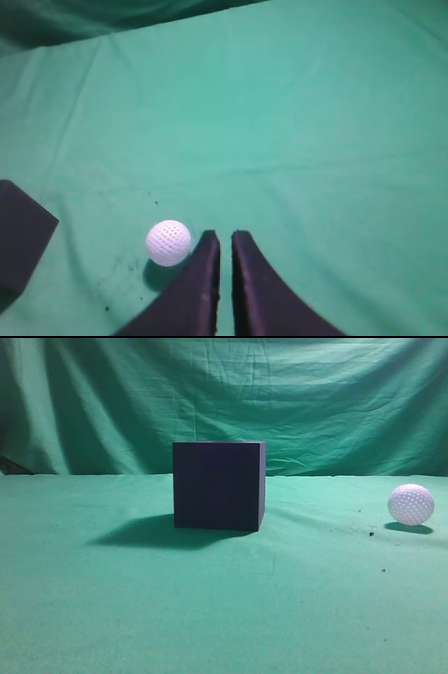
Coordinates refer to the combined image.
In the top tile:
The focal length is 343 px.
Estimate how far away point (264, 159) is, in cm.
36.9
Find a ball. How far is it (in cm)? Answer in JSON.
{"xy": [169, 242], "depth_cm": 29.0}
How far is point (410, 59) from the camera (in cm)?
41.9
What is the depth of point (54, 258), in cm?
34.4
